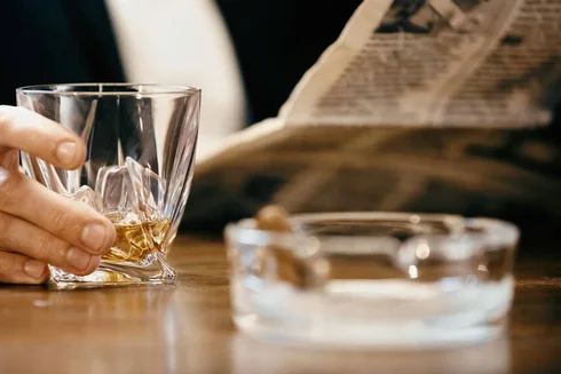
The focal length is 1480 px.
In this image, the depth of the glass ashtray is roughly 63.0 cm.
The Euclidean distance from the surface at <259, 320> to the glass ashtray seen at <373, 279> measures 5.2 cm.
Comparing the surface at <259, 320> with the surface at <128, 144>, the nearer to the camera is the surface at <259, 320>.
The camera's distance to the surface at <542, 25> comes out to 94.3 cm.
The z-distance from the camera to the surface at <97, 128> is 75.6 cm.
